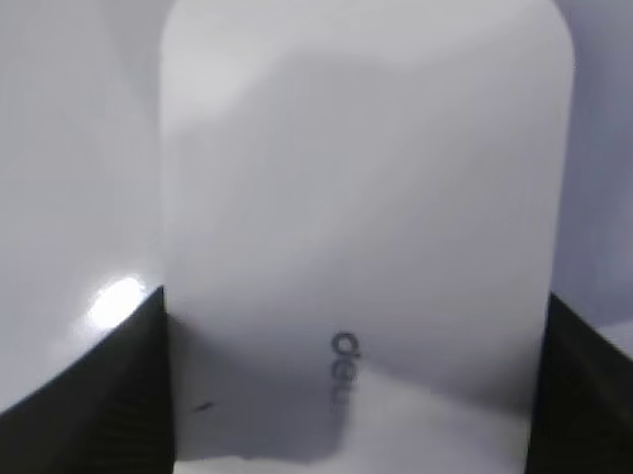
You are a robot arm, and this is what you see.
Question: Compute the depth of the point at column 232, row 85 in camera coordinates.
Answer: approximately 9.3 centimetres

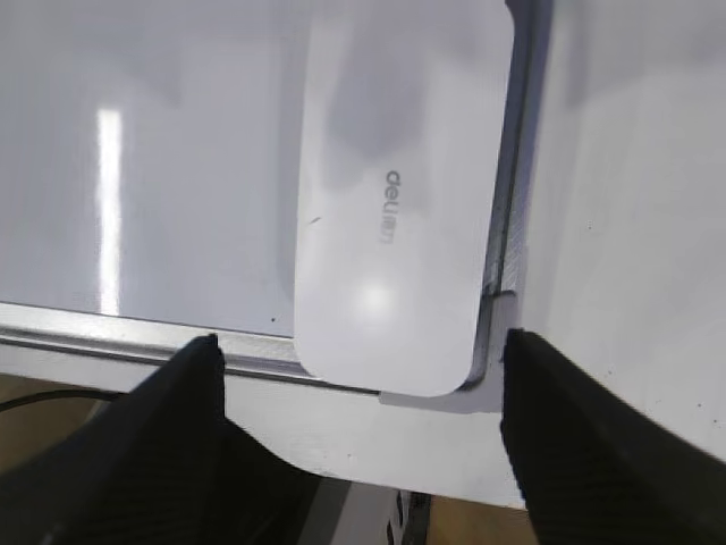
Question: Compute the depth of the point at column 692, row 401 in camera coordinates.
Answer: approximately 21.9 centimetres

